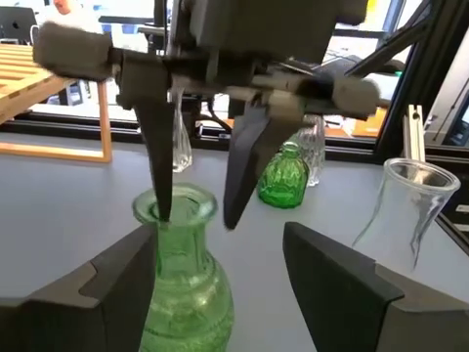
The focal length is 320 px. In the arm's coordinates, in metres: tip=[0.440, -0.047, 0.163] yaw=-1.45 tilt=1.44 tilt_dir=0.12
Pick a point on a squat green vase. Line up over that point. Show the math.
Squat green vase: pixel (281, 185)
Going straight down, the gripper lands: below the picture
Offset right in the picture ≈ 0.116 m
Offset up in the picture ≈ 0.276 m
Picture right, in the arm's axes = (cos(yaw), sin(yaw)) = (cos(-1.45), sin(-1.45)) = (0.121, -0.993)
Picture up, in the arm's axes = (-sin(yaw), cos(yaw)) = (0.993, 0.121)
Move = offset right * picture right + offset up * picture up = 0.116 * (0.121, -0.993) + 0.276 * (0.993, 0.121) = (0.288, -0.082) m
Target = tip + move = (0.440, -0.047) + (0.288, -0.082) = (0.728, -0.129) m
Distance to move = sqrt(0.288^2 + (-0.082)^2) = 0.299 m
Lined up already (within 0.02 m)? 0.299 >= 0.02, so no
